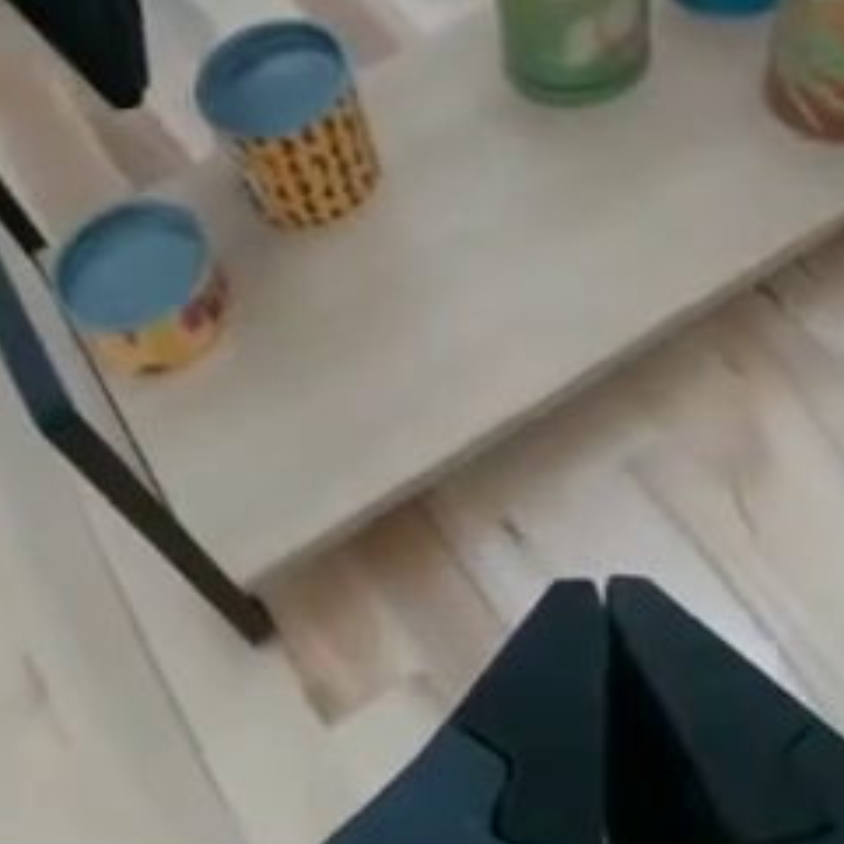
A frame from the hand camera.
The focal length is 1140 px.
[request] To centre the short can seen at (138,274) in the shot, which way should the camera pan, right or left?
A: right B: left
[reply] B
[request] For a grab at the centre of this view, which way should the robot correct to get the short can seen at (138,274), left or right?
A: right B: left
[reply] B
